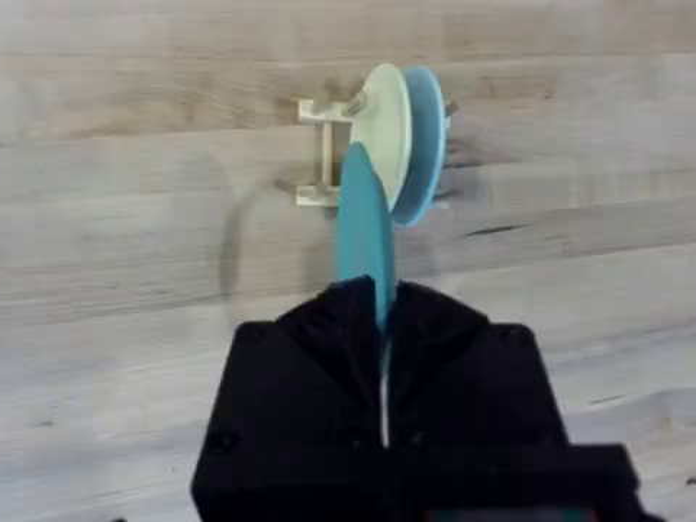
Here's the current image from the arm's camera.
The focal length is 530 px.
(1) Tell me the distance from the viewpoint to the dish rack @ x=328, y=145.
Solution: Roughly 429 millimetres.
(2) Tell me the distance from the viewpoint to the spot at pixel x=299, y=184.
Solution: Roughly 437 millimetres.
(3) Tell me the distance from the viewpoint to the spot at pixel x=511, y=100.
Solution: Roughly 463 millimetres.
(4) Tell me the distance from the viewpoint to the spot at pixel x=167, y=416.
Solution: Roughly 429 millimetres.
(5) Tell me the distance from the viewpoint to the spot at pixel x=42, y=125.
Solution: Roughly 405 millimetres.
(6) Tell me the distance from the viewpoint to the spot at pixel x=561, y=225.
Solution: Roughly 477 millimetres.
